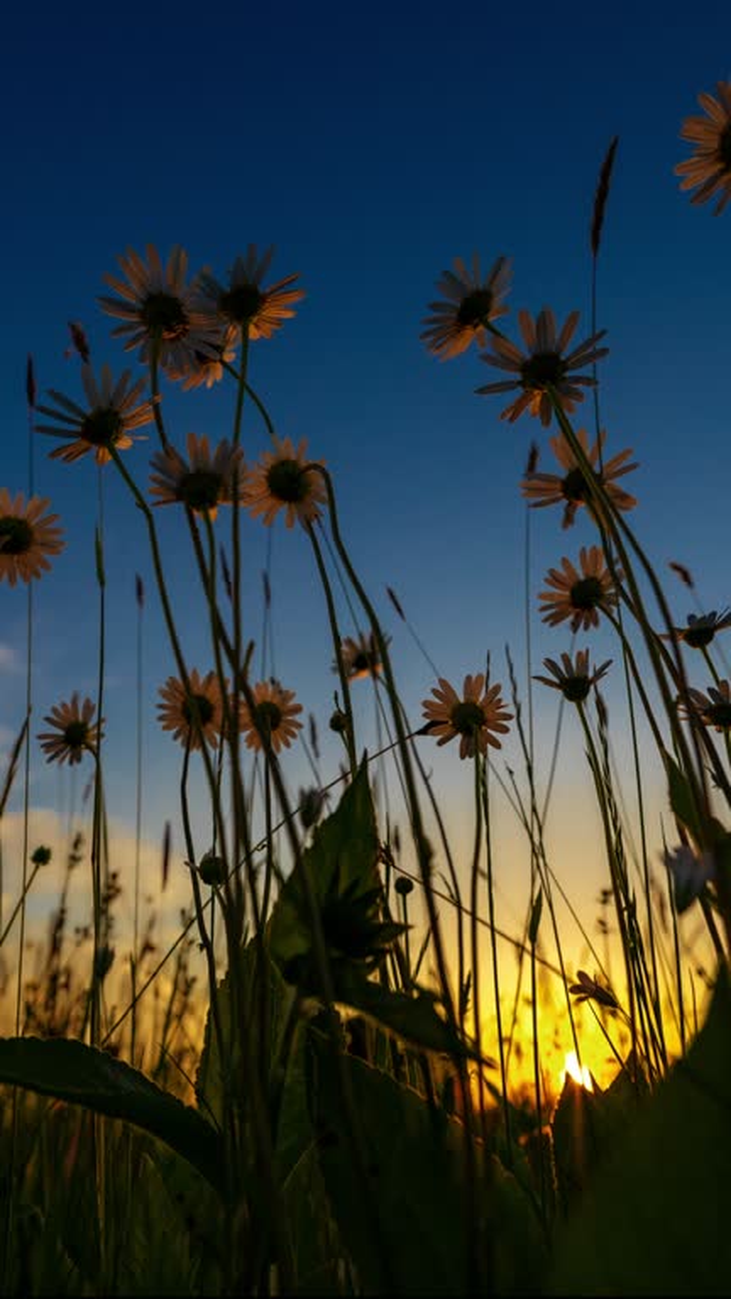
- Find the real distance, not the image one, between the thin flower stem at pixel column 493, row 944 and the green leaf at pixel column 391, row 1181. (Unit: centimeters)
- 24.4 cm
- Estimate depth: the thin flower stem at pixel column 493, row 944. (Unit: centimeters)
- 57.4 cm
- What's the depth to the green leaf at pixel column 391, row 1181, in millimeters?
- 336 mm
